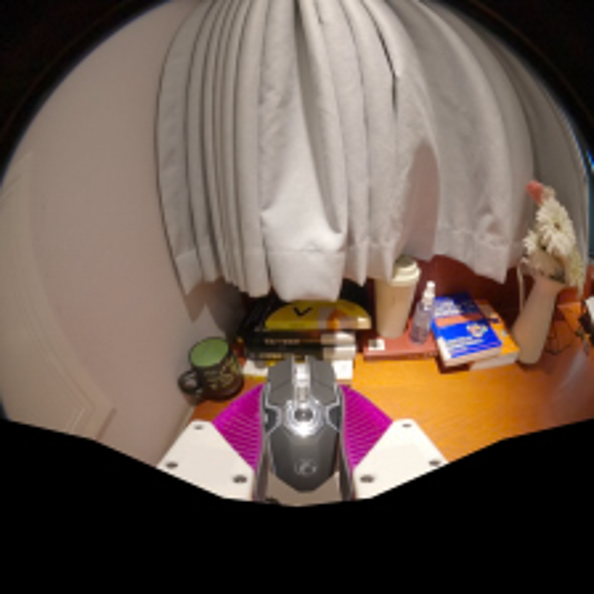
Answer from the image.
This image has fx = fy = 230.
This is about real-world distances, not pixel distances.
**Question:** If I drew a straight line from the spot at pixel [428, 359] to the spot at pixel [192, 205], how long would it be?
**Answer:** Best guess: 54.7 centimeters.

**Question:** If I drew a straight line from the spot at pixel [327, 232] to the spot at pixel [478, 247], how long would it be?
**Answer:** Best guess: 30.8 centimeters.

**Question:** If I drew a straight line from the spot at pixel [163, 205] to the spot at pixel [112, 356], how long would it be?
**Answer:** Best guess: 24.3 centimeters.

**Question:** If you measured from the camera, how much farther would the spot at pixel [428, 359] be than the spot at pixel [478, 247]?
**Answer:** Close to 9.0 centimeters.

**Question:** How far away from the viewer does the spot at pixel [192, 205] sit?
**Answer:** That's 35.1 centimeters.

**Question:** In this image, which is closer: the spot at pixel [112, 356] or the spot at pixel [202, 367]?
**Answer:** The spot at pixel [112, 356], it seems.

